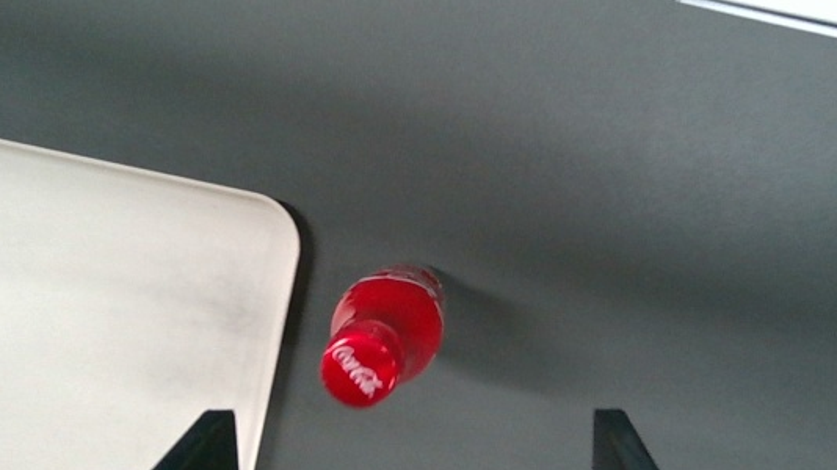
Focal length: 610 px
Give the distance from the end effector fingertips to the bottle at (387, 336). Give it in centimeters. 6.2cm
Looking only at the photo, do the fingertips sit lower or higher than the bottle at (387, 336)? lower
